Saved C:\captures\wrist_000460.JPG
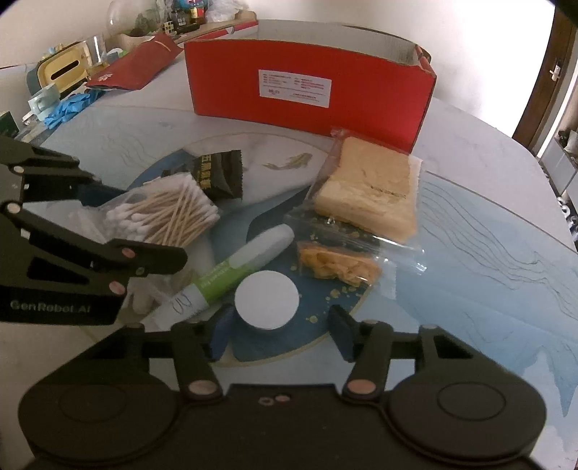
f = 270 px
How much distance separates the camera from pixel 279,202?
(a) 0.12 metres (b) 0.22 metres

(b) 0.22 metres

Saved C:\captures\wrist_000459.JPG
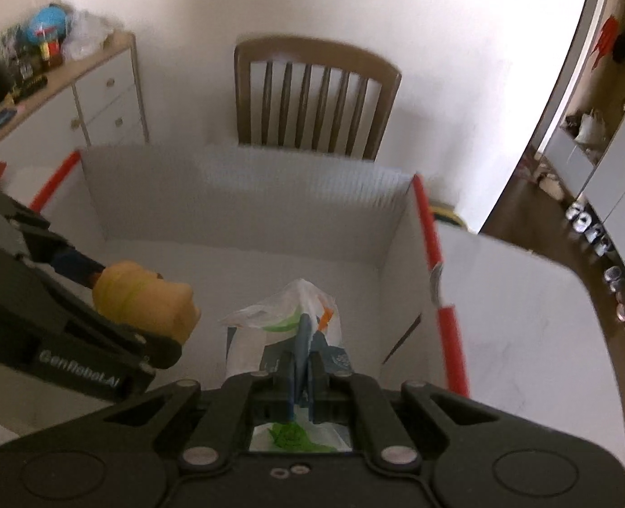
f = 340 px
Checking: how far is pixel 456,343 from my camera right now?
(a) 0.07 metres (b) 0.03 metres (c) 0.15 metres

(c) 0.15 metres

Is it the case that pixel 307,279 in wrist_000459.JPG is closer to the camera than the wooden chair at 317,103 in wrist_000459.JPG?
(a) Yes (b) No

(a) Yes

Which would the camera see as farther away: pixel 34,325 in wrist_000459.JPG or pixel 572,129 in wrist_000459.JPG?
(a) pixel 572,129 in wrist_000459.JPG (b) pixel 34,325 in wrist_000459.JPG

(a) pixel 572,129 in wrist_000459.JPG

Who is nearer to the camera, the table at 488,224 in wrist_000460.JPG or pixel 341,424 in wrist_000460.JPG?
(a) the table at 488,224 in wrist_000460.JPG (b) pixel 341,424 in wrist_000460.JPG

(b) pixel 341,424 in wrist_000460.JPG

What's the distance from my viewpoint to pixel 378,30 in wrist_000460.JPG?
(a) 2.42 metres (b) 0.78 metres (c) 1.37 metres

(b) 0.78 metres

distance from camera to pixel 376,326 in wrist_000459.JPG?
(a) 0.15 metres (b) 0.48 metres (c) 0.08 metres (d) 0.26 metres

(d) 0.26 metres

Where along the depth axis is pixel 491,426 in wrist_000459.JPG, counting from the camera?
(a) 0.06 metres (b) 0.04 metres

(a) 0.06 metres

